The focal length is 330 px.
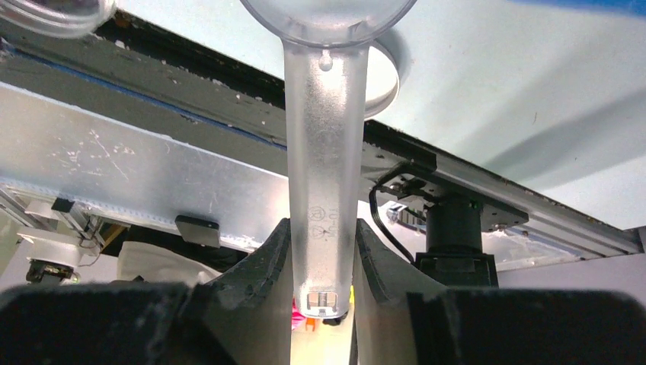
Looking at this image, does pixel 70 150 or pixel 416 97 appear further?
pixel 70 150

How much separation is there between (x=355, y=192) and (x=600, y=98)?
238mm

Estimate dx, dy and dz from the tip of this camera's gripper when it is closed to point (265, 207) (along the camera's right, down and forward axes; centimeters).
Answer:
(-9.4, 2.0, 36.6)

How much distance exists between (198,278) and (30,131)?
682 mm

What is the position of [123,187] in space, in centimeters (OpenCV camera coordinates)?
(-32.4, 0.7, 52.2)

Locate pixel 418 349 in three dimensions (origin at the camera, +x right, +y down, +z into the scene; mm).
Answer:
(13, 24, 47)

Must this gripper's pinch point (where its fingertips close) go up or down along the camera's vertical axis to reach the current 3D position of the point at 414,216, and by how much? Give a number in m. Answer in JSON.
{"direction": "down", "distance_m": 0.029}

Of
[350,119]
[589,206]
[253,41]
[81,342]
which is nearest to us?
[81,342]

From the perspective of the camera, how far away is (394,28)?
0.690 feet

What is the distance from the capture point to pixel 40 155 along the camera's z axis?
458 mm

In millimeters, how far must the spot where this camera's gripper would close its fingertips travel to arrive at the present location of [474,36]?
158

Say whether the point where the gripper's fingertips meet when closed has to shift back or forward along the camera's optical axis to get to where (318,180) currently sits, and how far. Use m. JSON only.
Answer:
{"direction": "back", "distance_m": 0.042}

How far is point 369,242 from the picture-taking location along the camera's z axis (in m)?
0.11

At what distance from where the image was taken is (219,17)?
0.22 metres

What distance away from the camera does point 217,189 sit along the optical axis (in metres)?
0.48

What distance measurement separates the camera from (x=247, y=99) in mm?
292

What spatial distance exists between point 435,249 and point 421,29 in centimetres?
24.6

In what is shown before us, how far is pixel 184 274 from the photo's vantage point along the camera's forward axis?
3.220 ft

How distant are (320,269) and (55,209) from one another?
0.70 meters

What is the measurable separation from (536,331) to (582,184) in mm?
400

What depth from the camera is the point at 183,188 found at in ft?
1.61

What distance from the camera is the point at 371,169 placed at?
369 mm

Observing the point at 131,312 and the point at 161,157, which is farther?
the point at 161,157

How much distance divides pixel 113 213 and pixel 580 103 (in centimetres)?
75.9

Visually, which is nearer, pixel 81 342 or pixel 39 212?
pixel 81 342

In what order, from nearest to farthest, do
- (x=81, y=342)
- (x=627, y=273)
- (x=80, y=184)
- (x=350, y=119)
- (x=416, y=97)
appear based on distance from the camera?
(x=81, y=342)
(x=350, y=119)
(x=416, y=97)
(x=627, y=273)
(x=80, y=184)

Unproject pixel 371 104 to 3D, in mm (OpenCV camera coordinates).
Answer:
(38, -66, 274)
